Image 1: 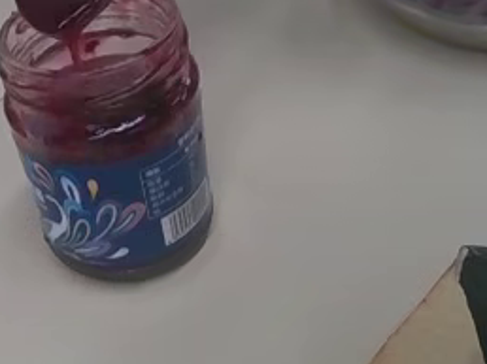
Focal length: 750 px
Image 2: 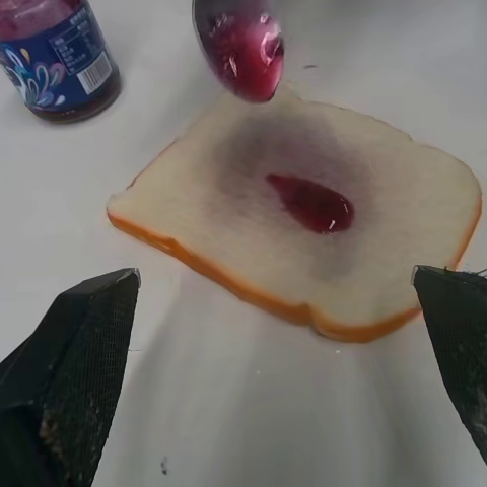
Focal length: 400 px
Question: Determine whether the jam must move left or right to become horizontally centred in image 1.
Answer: Right

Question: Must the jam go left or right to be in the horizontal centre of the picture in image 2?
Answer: Left

